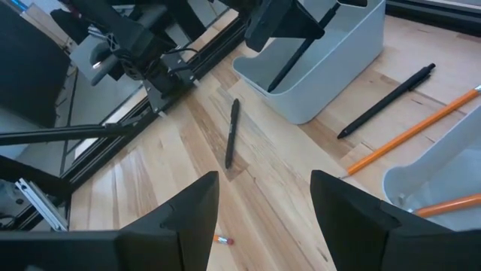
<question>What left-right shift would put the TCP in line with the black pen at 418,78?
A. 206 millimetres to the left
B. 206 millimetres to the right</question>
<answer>B. 206 millimetres to the right</answer>
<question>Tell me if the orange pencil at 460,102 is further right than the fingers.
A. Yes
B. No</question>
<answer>A. Yes</answer>
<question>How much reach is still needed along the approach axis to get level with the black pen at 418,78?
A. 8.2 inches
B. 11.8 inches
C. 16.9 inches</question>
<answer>A. 8.2 inches</answer>
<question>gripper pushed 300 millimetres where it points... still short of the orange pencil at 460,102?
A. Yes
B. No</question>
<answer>B. No</answer>
